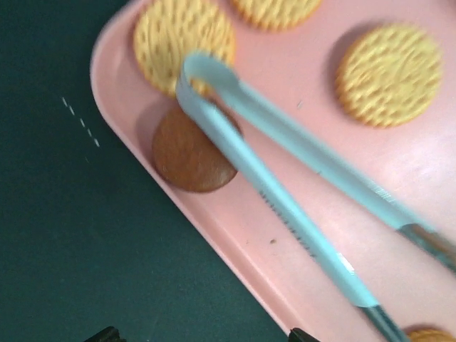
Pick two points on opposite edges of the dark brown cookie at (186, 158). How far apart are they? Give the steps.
Real size ≈ 4.0 cm
Edges: (157, 127), (215, 190)
Apparent size = √((215 - 157)² + (190 - 127)²) = 86 px
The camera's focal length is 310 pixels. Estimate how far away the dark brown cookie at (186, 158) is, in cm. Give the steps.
Depth = focal length × real size / apparent size = 310 × 4.0 / 86 = 14.4 cm
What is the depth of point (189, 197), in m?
0.164
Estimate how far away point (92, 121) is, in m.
0.164
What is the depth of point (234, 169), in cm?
14.5
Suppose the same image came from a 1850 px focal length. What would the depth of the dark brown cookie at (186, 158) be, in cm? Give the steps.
Depth = focal length × real size / apparent size = 1850 × 4.0 / 86 = 86.0 cm
